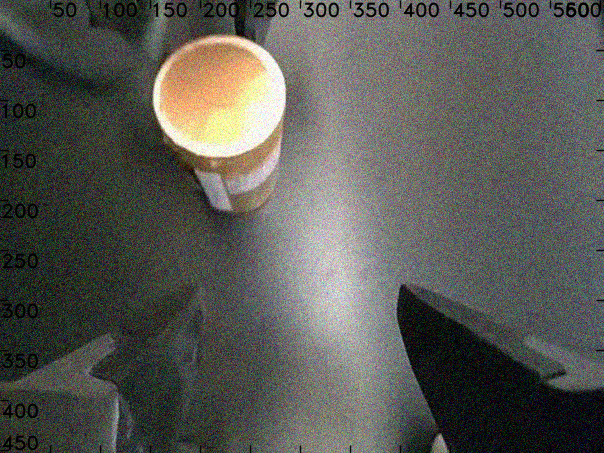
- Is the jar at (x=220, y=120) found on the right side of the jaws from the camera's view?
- No
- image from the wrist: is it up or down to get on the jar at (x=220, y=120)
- Up
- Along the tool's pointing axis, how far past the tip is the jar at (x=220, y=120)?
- Roughly 4 in
